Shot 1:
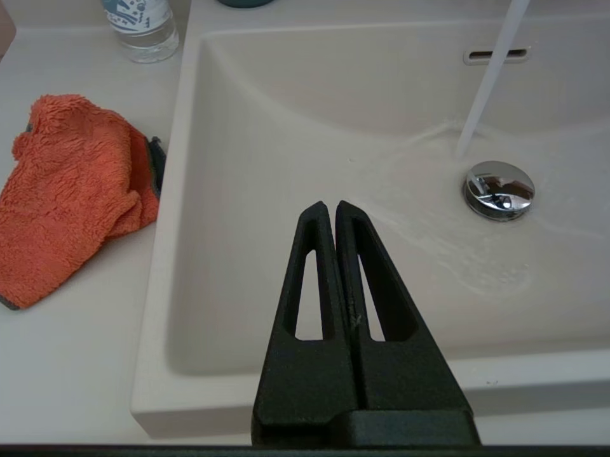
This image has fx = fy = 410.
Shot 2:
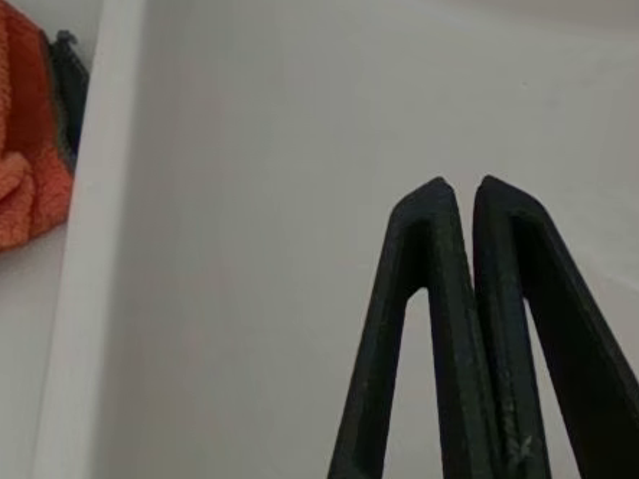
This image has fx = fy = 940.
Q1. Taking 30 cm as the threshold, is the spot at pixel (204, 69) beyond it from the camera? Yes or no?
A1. Yes.

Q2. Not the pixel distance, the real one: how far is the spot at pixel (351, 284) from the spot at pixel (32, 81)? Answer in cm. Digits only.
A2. 14.2

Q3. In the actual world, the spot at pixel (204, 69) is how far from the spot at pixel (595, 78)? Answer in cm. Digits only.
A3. 20.2

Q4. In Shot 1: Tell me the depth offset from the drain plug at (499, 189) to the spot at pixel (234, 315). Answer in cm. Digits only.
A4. -13.5

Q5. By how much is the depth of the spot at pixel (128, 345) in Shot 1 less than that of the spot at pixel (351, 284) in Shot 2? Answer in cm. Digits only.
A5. 7.6

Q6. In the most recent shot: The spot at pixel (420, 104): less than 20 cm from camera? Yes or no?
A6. No.

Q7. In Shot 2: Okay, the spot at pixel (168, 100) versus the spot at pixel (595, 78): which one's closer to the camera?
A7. spot at pixel (168, 100)

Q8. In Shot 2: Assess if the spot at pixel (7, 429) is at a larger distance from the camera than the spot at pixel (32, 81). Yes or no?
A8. No.

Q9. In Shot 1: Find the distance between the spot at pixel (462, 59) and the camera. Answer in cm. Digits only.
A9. 43.0

